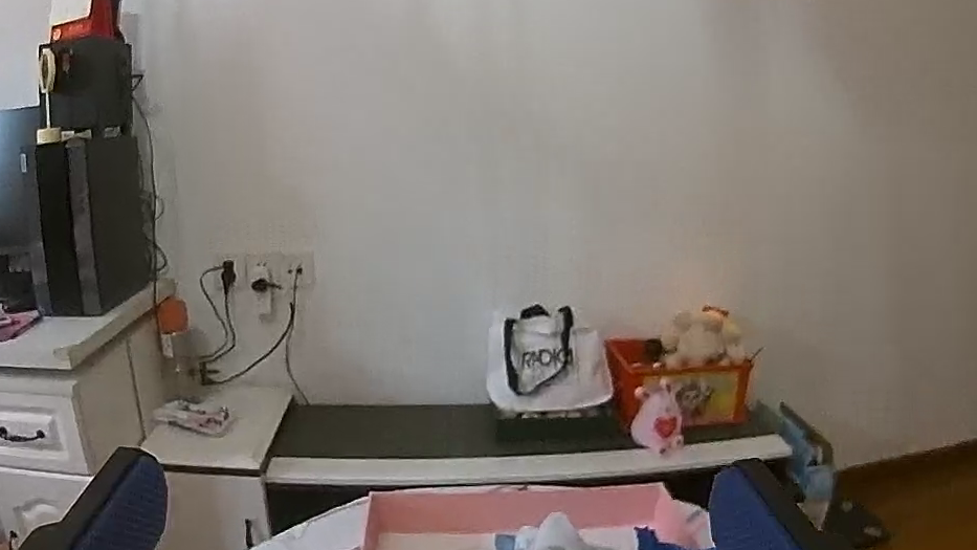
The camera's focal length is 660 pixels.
**For a two-finger grasp, how wide is the white tote bag located at [546, 360] in cm? Round it. Spell it out.**
twenty-eight centimetres

**quick check: the orange box located at [708, 389] or the shallow pink tray located at [598, 507] closer to cam?**
the shallow pink tray

**What's the distance between the white tote bag located at [546, 360] and the shallow pink tray located at [598, 507] in cm? Round it. Spell it out.**
ninety-three centimetres

**The white tote bag located at [546, 360] — depth in cm? Round it. Spell it out.**
one hundred fifty-three centimetres

